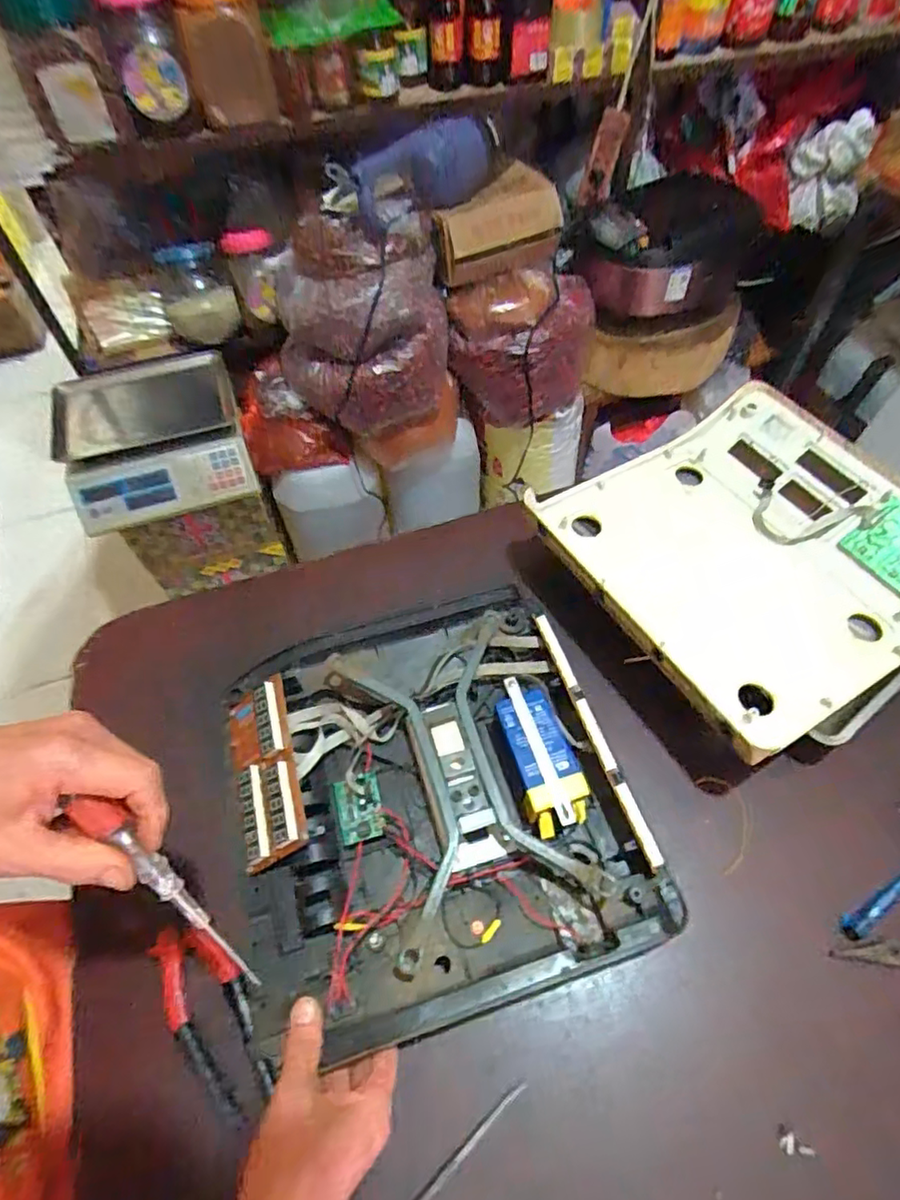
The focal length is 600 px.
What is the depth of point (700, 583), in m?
0.59
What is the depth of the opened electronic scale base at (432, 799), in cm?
51.2
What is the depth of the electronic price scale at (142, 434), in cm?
120.4
